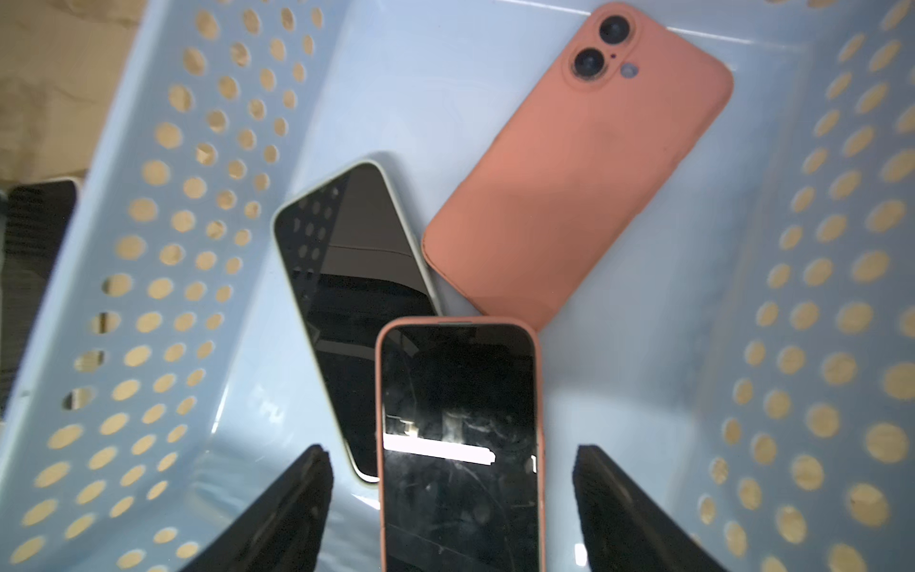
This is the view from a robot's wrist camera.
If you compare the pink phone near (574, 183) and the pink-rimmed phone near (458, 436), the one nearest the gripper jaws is the pink-rimmed phone.
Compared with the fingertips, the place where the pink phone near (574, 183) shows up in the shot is higher.
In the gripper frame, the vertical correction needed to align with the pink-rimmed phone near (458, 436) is 4 cm down.
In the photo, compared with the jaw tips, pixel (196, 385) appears higher.
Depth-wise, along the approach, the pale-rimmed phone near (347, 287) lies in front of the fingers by 9 cm.
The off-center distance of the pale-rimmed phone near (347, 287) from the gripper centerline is 6 cm left.
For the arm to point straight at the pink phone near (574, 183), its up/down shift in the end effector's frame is 6 cm up.
